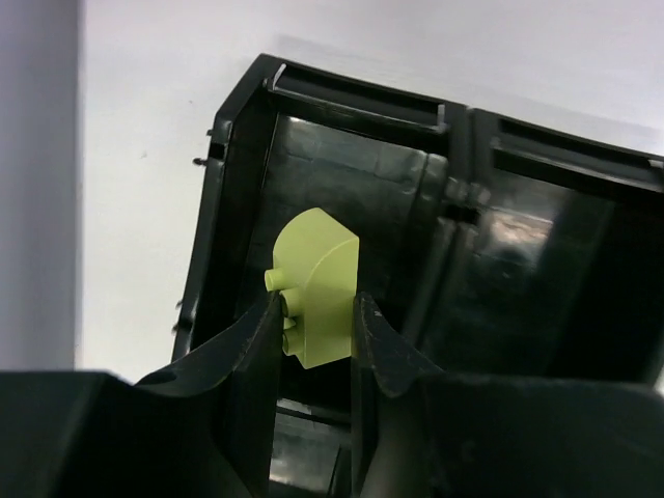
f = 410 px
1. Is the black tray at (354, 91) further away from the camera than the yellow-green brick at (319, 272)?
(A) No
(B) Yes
(B) Yes
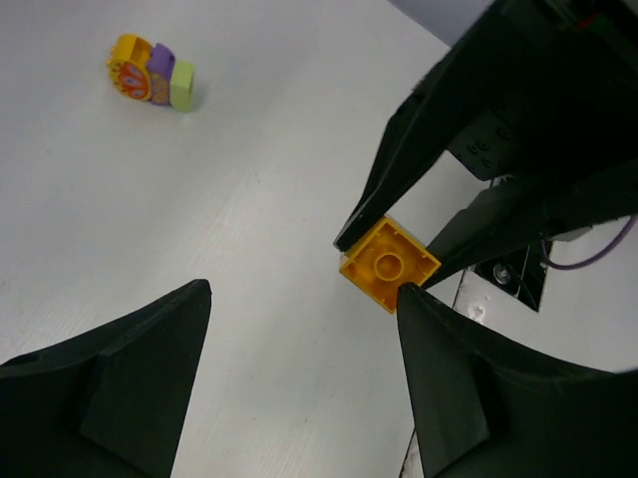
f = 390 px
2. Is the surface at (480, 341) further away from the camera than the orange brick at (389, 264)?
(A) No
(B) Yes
(A) No
